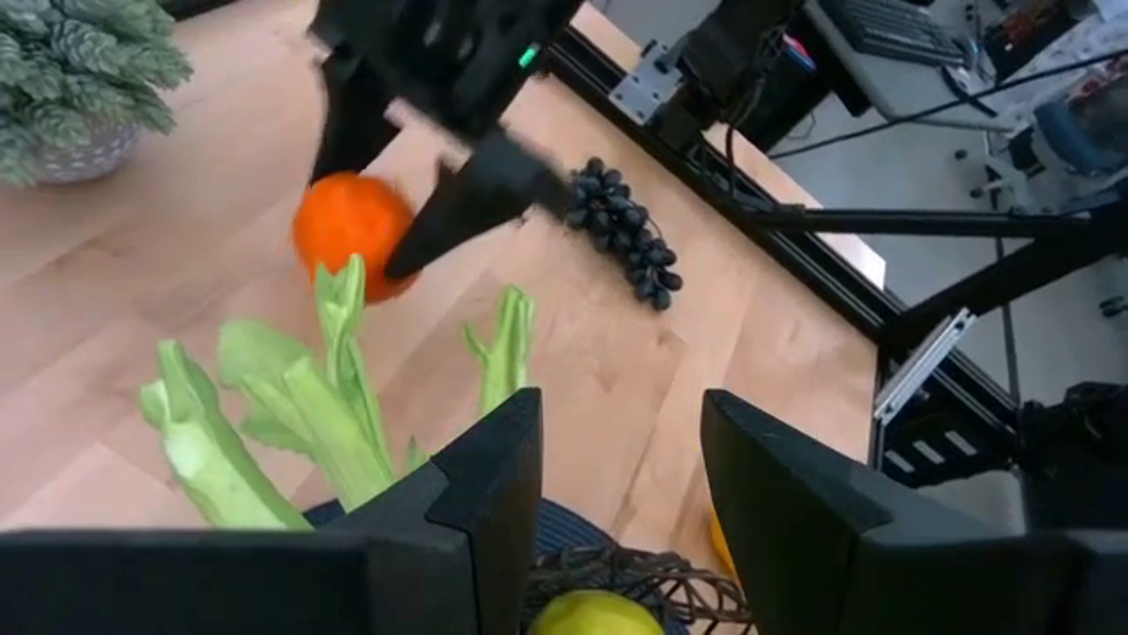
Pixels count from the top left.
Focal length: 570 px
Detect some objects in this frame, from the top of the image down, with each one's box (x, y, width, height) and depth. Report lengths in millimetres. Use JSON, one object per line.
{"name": "black keyboard", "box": [818, 0, 146, 67], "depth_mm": 1042}
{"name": "green potted plant", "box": [0, 0, 192, 185], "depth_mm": 272}
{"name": "green celery", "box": [464, 286, 70, 130], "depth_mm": 239}
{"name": "green celery", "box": [219, 319, 95, 140], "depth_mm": 196}
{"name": "green celery", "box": [139, 340, 171, 189], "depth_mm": 166}
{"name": "green celery", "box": [245, 358, 152, 152], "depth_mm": 160}

